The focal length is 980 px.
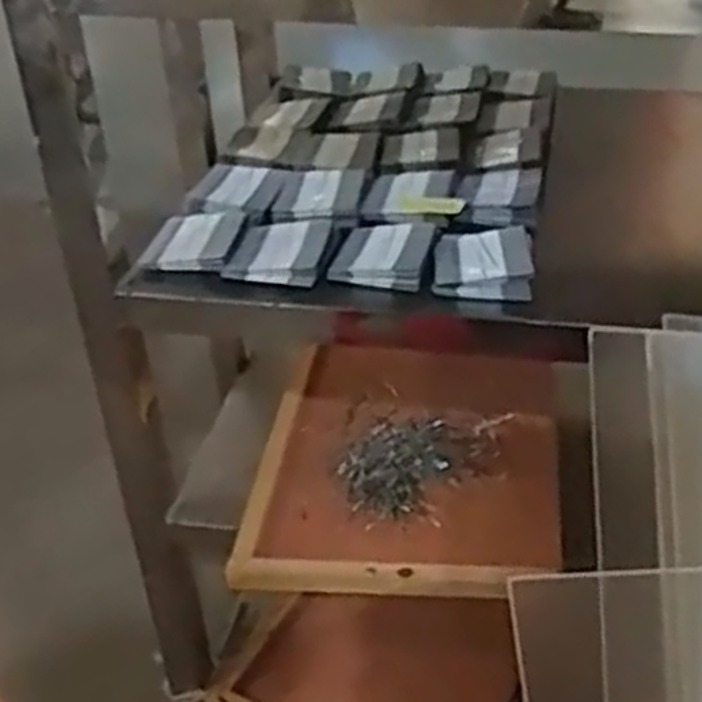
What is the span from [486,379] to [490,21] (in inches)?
17.48

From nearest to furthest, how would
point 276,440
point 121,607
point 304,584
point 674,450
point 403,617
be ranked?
point 674,450 < point 304,584 < point 276,440 < point 403,617 < point 121,607

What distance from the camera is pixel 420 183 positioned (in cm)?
92.3

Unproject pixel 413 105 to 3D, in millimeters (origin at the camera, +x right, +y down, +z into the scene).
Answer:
(70, -276, 1084)

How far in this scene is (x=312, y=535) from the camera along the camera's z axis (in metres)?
0.948

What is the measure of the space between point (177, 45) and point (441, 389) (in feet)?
1.571

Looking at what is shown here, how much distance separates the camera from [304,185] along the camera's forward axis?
0.935 meters

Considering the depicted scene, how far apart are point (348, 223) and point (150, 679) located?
0.677 meters

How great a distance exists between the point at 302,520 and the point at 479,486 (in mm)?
181

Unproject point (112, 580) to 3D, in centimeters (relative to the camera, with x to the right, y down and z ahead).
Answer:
(-38.9, 37.4, 167.8)

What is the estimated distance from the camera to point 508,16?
1.175m

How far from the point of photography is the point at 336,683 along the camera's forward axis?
1146 mm

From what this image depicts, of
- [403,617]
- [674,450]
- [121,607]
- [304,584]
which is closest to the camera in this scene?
[674,450]

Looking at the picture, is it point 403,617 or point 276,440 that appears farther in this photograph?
point 403,617

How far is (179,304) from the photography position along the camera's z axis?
32.71 inches

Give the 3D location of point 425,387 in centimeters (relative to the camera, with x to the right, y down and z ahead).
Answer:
(8.8, 4.3, 114.9)

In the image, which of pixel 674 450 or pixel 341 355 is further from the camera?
pixel 341 355

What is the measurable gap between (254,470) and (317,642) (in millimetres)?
271

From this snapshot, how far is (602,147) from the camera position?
1.037 meters

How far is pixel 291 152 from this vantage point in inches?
39.31

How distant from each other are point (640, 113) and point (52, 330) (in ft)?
4.248

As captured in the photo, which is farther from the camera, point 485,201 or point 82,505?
point 82,505

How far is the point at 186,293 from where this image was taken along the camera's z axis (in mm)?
829
